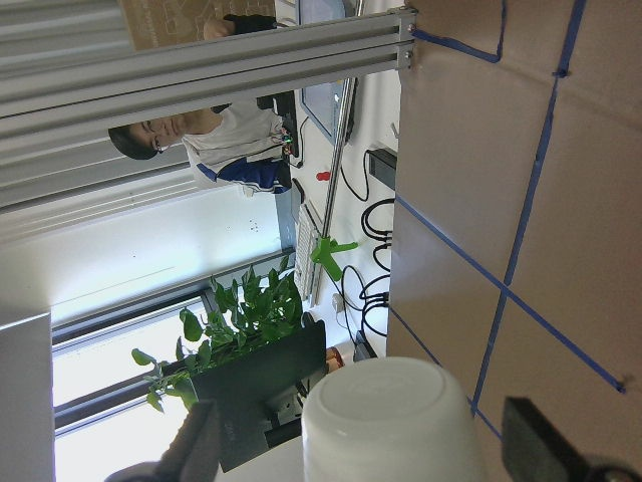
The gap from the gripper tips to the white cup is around 1.3 centimeters.
